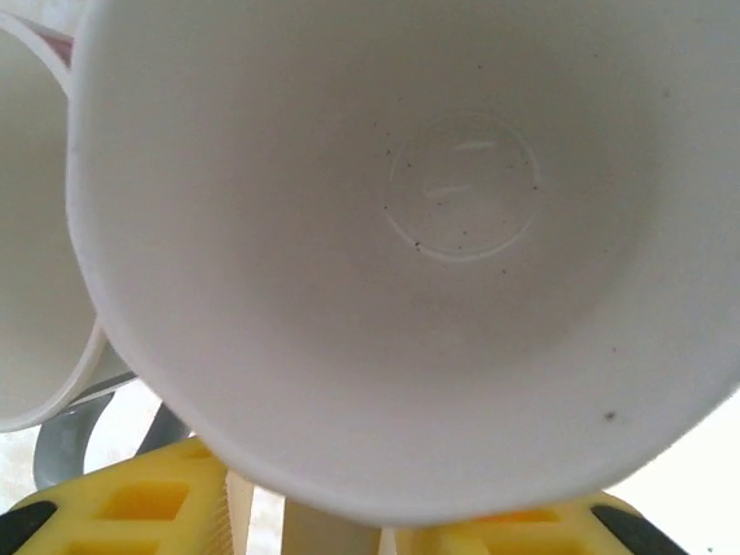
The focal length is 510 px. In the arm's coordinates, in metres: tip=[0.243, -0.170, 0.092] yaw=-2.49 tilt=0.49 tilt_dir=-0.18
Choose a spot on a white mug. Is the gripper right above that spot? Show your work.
White mug: pixel (10, 343)
Where the gripper would land: (321, 452)
Offset right in the picture ≈ -0.084 m
Offset up in the picture ≈ 0.011 m
Picture right, in the arm's axes = (cos(yaw), sin(yaw)) = (cos(-2.49), sin(-2.49)) = (-0.795, -0.606)
Picture up, in the arm's axes = (-sin(yaw), cos(yaw)) = (0.606, -0.795)
Move = offset right × picture right + offset up × picture up = -0.084 × (-0.795, -0.606) + 0.011 × (0.606, -0.795) = (0.073, 0.042) m
Target = tip + move = (0.243, -0.170) + (0.073, 0.042) = (0.316, -0.128) m
Distance to move = √(0.073² + 0.042²) = 0.084 m
Lined up (within 0.02 m)? 0.084 ≥ 0.02, so no
